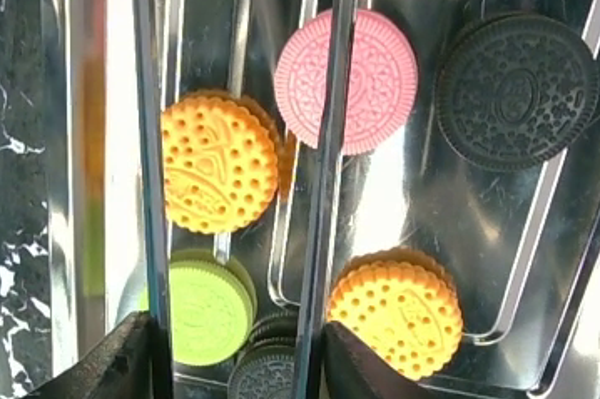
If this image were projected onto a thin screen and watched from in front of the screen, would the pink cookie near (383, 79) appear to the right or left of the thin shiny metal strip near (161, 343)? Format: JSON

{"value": "right"}

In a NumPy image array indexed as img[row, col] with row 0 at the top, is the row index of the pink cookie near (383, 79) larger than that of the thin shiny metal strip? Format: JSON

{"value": "no"}

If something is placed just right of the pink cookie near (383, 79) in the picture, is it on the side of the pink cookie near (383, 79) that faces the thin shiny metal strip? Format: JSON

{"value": "no"}

